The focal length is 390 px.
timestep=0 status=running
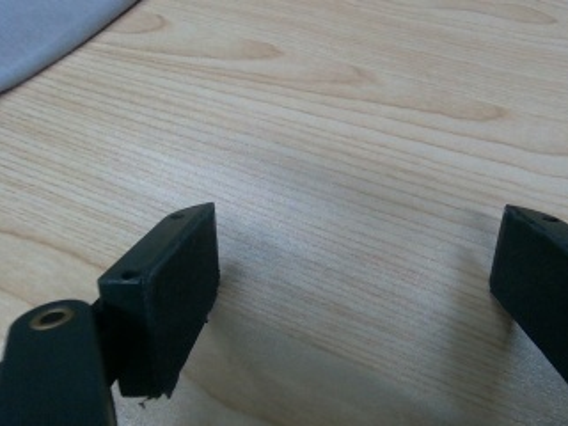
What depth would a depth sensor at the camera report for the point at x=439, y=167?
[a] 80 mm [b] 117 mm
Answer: [b]
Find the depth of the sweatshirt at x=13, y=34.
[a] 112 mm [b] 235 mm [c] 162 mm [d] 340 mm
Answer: [c]
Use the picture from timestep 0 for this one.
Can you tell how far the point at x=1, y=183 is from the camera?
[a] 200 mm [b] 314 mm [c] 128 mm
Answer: [c]
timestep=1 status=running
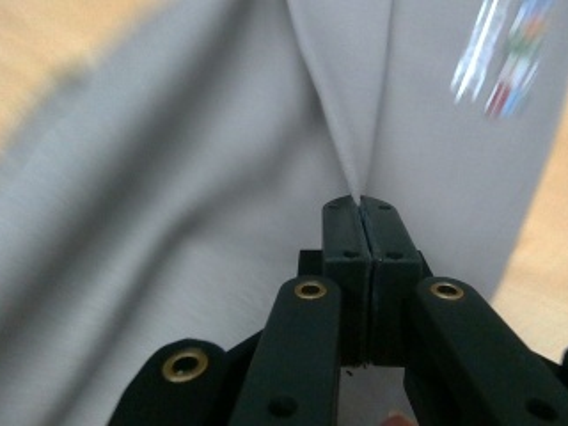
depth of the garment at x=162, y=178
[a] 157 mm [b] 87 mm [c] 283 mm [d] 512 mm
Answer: [a]
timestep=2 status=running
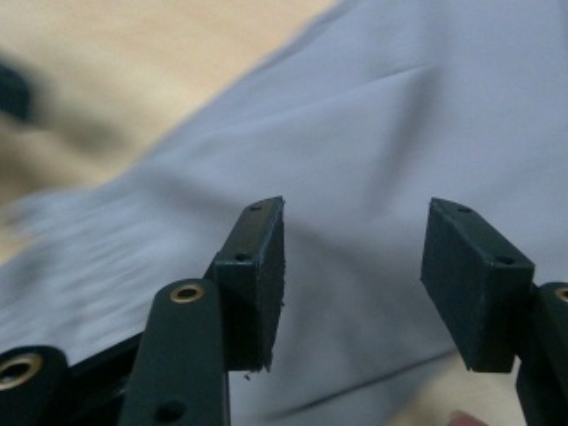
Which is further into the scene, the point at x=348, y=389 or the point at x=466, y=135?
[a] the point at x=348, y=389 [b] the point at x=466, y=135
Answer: [b]
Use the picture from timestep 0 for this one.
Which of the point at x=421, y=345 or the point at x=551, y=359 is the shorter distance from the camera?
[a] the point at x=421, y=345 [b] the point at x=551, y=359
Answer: [b]
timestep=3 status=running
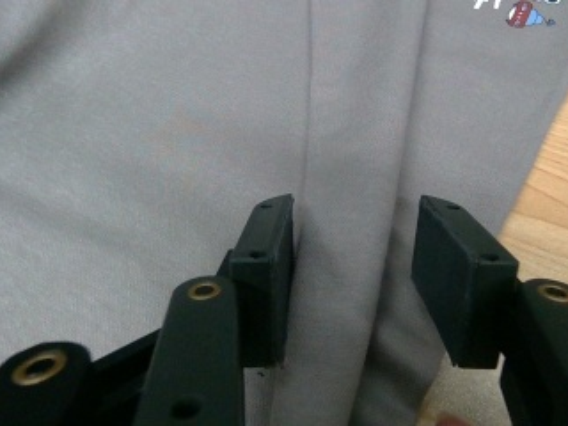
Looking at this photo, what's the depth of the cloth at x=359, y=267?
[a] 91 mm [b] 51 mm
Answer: [a]
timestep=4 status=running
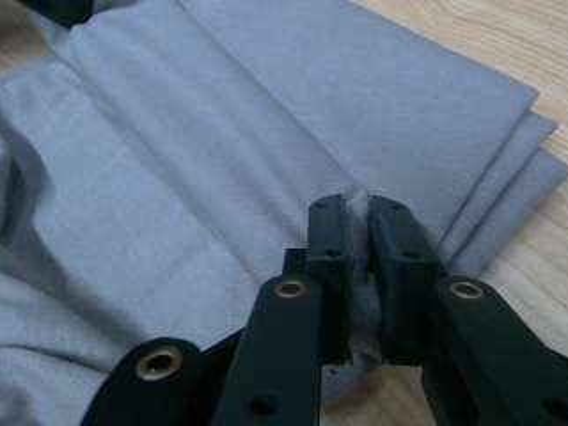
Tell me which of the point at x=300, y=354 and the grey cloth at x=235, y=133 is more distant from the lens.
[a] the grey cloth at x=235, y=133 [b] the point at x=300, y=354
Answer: [a]
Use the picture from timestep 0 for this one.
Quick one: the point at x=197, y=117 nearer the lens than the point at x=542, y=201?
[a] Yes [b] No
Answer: [b]
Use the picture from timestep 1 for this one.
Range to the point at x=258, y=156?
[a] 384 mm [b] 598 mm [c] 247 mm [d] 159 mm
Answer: [d]
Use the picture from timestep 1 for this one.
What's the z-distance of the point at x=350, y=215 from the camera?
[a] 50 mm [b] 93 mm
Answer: [b]
